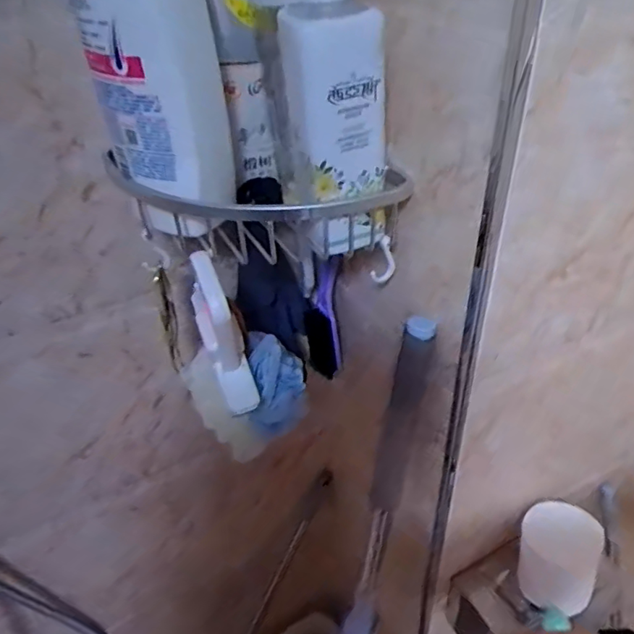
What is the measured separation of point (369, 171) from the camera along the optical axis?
1.321 ft

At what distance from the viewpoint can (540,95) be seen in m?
0.319

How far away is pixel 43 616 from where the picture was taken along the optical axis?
72.0 centimetres

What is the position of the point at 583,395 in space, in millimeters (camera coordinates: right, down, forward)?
(289, 85, 578)

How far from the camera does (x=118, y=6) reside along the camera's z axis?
1.145 ft

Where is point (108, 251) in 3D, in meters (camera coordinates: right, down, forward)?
(-0.207, -0.065, 0.534)

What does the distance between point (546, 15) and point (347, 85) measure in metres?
0.123

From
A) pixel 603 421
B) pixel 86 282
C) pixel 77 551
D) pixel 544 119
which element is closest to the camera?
pixel 544 119

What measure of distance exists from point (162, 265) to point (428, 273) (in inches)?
9.33

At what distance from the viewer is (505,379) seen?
48.4 centimetres

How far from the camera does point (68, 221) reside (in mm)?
461

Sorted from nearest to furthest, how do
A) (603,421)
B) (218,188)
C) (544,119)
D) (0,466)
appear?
1. (544,119)
2. (218,188)
3. (0,466)
4. (603,421)

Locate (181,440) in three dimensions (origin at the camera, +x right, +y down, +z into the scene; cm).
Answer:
(-17.7, 16.1, 70.3)

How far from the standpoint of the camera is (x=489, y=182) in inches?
13.96

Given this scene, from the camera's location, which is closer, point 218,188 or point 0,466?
point 218,188

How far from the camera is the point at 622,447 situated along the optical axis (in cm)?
70.7

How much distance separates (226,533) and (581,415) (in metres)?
0.559

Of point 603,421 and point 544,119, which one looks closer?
point 544,119

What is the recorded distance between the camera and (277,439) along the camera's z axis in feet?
2.726

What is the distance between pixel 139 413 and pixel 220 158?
1.134 feet

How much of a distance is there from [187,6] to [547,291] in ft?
1.240

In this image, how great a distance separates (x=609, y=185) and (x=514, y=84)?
0.136 m

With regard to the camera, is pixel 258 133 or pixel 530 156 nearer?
pixel 530 156
